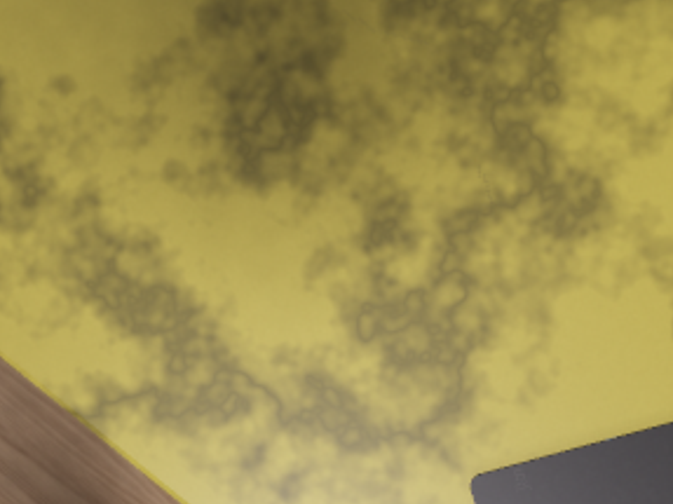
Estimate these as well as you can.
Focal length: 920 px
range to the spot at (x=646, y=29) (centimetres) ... 21.9
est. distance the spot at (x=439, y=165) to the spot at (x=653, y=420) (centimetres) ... 7.9
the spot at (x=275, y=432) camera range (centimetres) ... 22.4
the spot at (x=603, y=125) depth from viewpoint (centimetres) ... 22.0
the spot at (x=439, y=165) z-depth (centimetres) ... 22.0
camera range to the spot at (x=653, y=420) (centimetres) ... 22.5
